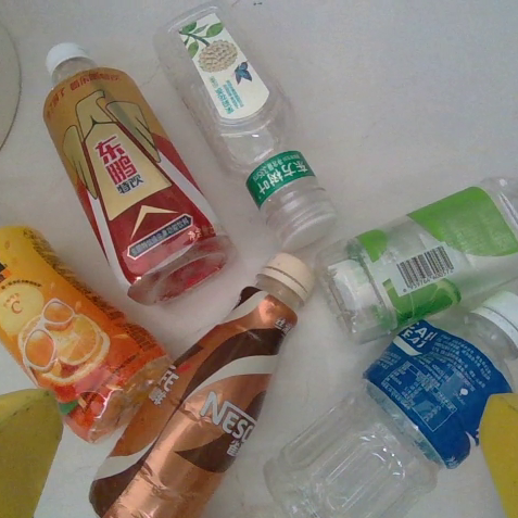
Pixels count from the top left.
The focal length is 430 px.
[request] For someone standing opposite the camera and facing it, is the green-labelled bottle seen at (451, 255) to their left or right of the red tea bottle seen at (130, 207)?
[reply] left
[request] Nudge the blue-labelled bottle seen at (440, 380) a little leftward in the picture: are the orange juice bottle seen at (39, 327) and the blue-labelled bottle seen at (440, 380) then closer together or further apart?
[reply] closer together
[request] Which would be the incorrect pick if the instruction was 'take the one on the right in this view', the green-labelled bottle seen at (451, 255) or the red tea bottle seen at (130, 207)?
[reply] the red tea bottle
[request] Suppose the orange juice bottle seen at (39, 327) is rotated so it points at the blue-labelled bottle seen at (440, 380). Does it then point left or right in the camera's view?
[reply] right
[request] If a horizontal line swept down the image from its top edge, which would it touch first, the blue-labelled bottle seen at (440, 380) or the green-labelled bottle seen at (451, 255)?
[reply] the green-labelled bottle
